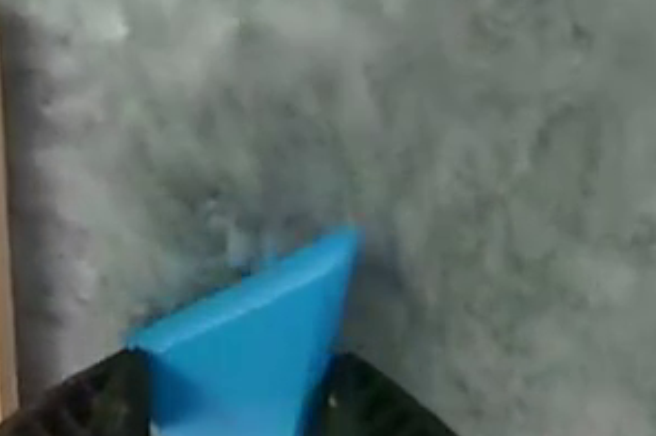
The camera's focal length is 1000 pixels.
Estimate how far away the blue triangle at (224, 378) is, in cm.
12.0
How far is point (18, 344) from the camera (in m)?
0.126
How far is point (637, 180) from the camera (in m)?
0.116
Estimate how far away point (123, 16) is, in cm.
11.2
